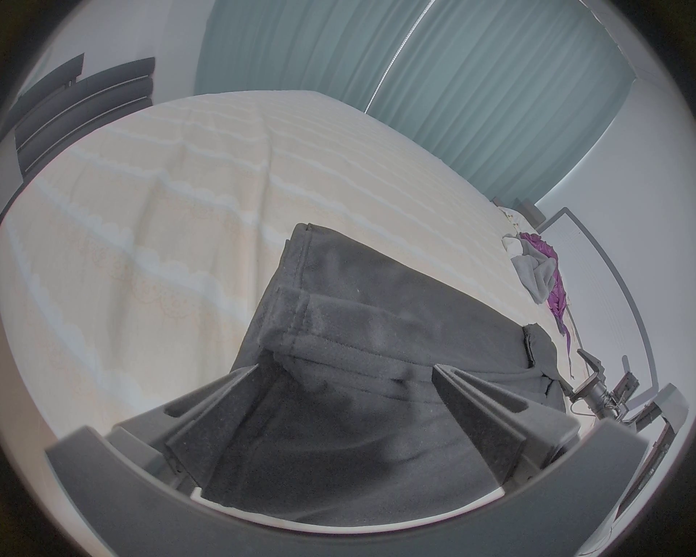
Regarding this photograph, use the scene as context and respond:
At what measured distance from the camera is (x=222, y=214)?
0.450ft

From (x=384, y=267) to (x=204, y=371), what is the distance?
0.513 ft

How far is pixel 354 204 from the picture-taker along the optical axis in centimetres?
22.9

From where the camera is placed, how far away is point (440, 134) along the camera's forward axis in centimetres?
109.9

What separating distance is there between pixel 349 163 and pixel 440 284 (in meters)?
0.26

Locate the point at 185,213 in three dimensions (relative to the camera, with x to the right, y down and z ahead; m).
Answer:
(-0.133, -0.054, 0.121)

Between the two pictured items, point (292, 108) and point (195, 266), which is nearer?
point (195, 266)

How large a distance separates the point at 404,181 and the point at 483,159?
1447 millimetres

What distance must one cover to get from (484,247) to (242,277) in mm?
496

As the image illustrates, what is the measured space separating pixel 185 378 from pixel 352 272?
13.5 centimetres

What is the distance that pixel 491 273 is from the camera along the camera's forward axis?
0.33 metres

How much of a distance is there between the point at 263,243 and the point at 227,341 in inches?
3.12

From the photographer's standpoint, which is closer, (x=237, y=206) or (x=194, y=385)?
(x=194, y=385)

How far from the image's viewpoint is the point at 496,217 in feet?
2.58

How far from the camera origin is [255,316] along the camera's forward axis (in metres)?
0.11

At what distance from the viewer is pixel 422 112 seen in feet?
3.33

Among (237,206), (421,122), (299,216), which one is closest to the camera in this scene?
(237,206)

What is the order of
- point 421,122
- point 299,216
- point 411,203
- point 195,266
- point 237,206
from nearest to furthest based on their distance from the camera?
point 195,266, point 237,206, point 299,216, point 411,203, point 421,122

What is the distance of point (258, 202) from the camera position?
0.16 metres

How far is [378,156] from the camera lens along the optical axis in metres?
0.40

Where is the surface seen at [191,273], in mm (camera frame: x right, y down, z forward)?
(-102, -3, 103)

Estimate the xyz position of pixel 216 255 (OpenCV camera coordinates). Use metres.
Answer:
(-0.093, -0.017, 0.118)

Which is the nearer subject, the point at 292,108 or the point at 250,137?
the point at 250,137
